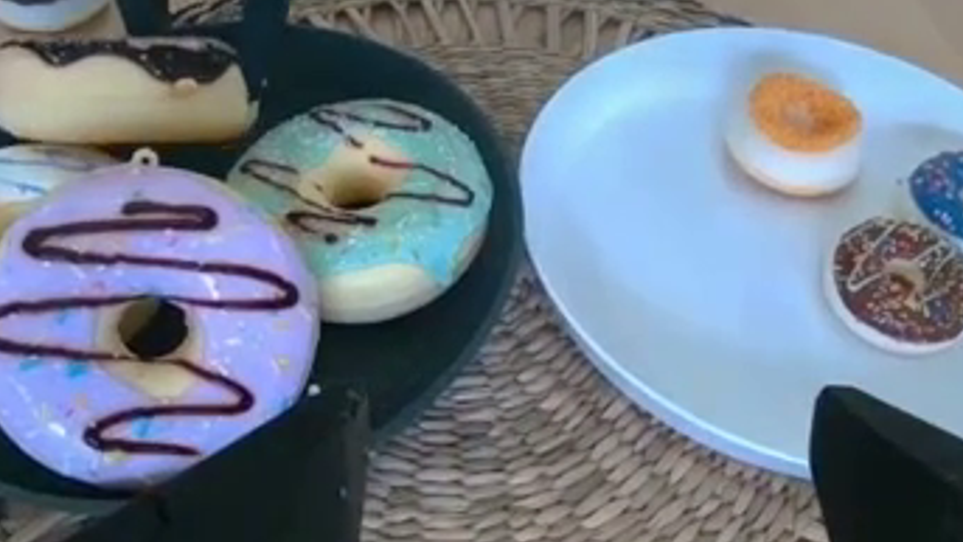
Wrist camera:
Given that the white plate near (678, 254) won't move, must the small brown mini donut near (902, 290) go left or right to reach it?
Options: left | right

left

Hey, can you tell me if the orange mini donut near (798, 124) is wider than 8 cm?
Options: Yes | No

No

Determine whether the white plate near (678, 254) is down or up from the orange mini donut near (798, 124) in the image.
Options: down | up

down

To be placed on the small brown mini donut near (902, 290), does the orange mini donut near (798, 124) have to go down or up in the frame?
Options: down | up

down

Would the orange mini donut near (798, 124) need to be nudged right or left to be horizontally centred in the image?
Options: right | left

left

